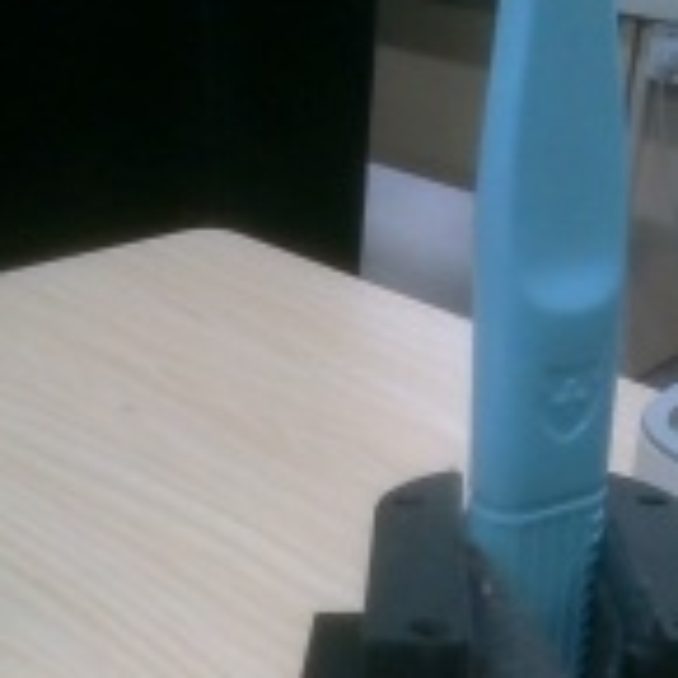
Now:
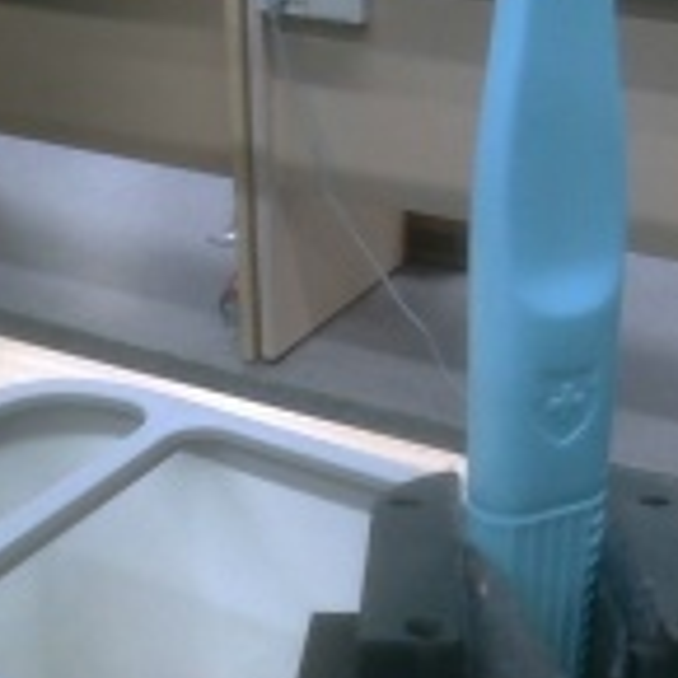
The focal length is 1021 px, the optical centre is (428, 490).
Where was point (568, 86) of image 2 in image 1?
moved
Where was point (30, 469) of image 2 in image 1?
out of view
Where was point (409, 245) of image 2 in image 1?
out of view
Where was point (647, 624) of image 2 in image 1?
on the gripper
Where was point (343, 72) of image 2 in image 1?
out of view
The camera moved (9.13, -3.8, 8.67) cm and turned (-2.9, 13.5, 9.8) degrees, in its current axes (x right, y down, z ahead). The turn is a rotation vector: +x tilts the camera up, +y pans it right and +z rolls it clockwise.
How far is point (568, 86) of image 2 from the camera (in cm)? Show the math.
In image 1: it moved, so can't triangulate
Depth by eye ≈ 7.2 cm
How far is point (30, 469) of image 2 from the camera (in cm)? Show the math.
In image 1: out of view, so can't triangulate
Depth by eye ≈ 19.0 cm
